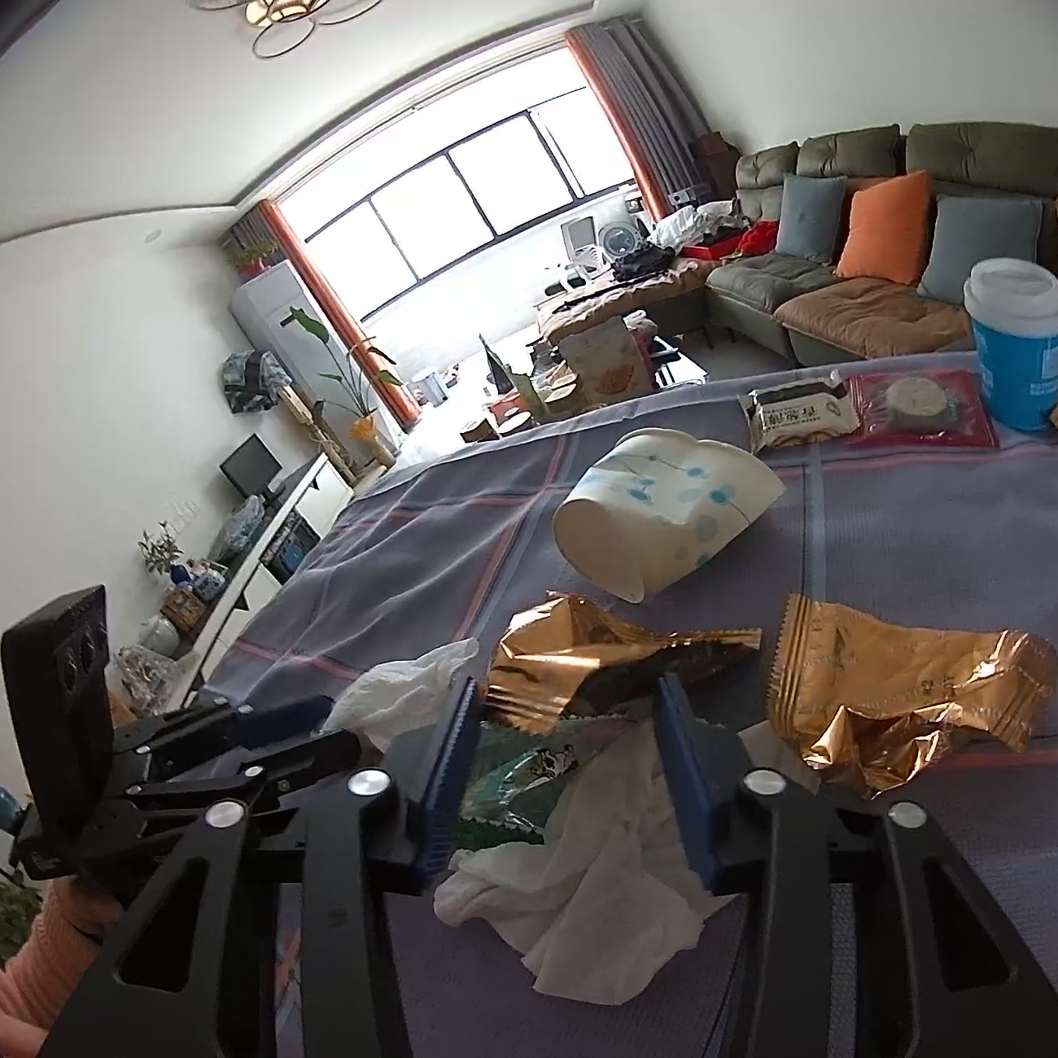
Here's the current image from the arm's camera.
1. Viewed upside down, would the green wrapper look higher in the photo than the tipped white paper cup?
yes
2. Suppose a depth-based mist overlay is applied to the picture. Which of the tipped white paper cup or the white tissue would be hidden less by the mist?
the white tissue
